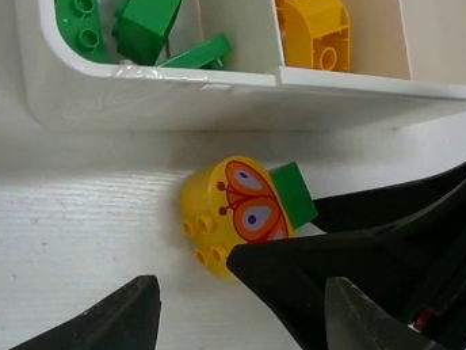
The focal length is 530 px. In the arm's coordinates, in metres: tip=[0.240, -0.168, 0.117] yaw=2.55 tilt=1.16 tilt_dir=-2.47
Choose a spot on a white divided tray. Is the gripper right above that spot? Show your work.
White divided tray: at (241, 101)
Spot straight below the gripper: (117, 302)
Gap right in the image ≈ 0.027 m
Gap up in the image ≈ 0.080 m
Image right, in the arm's axes = (cos(yaw), sin(yaw)) = (cos(2.55), sin(2.55)) = (-0.830, 0.558)
Image up, in the arm's axes = (-sin(yaw), cos(yaw)) = (-0.558, -0.830)
Move = gap right · image right + gap up · image up = 0.027 · (-0.830, 0.558) + 0.080 · (-0.558, -0.830) = (-0.067, -0.051) m
New position = tip + move = (0.240, -0.168) + (-0.067, -0.051) = (0.173, -0.219) m
Distance to move = √((-0.067)² + (-0.051)²) = 0.084 m
Lined up (within 0.02 m)? 0.084 ≥ 0.02, so no
